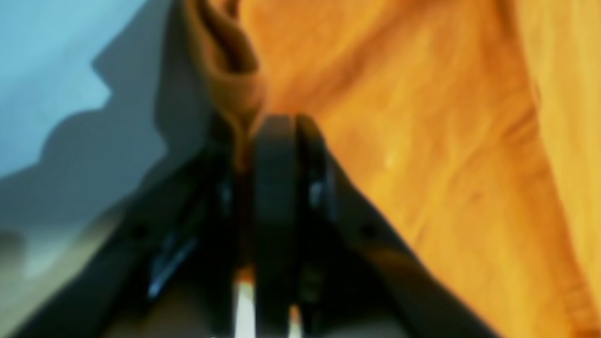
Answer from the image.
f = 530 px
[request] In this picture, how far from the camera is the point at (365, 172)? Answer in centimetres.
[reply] It's roughly 14.5 cm from the lens.
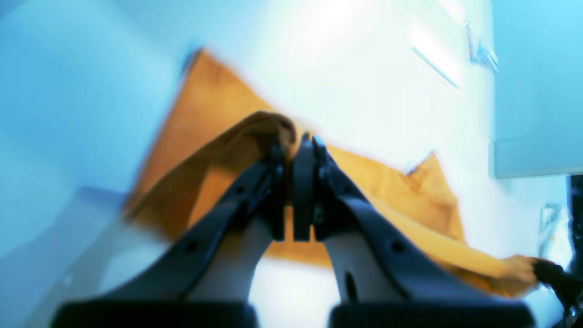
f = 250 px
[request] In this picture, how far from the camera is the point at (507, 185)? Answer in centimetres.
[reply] It's roughly 69.1 cm from the lens.
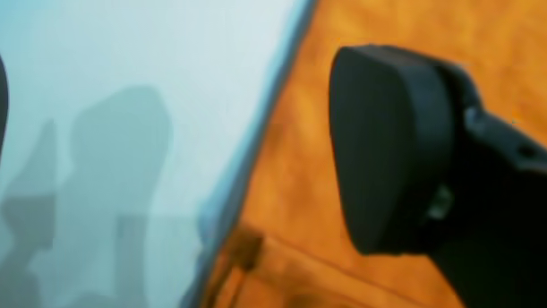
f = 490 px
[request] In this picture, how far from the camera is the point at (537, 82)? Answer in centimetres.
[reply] It's roughly 24.1 cm from the lens.
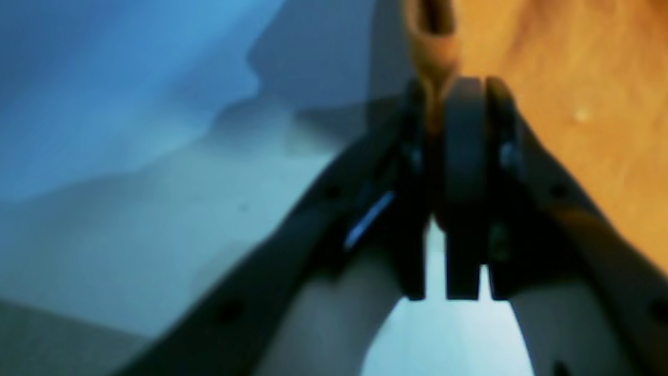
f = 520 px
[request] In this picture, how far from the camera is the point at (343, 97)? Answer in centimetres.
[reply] It's roughly 14.2 cm from the lens.
